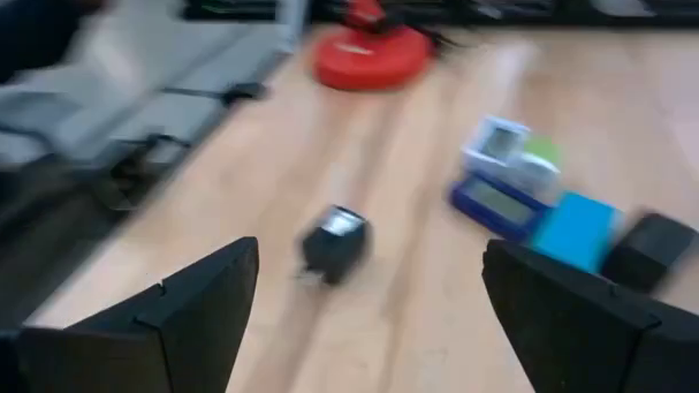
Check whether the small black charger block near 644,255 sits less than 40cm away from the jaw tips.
Yes.
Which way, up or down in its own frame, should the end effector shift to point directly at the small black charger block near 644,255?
Down.
